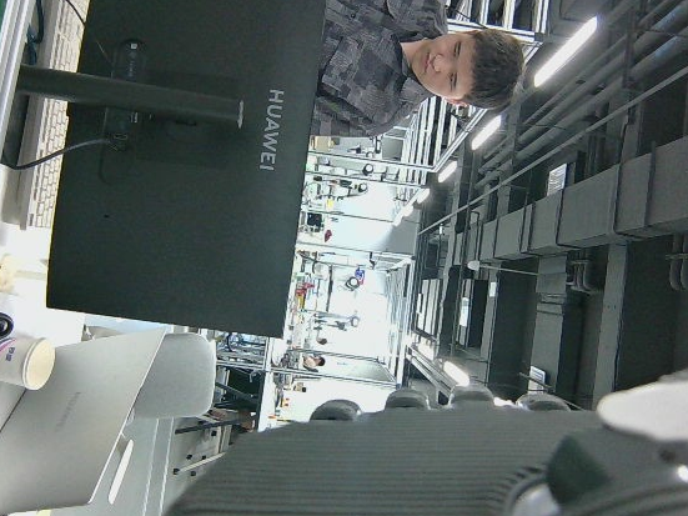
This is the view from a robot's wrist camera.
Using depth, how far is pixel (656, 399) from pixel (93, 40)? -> 0.838 m
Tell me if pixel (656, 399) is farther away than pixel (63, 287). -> Nope
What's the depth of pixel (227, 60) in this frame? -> 0.752 m
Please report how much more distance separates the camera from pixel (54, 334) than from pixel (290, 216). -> 0.190 m
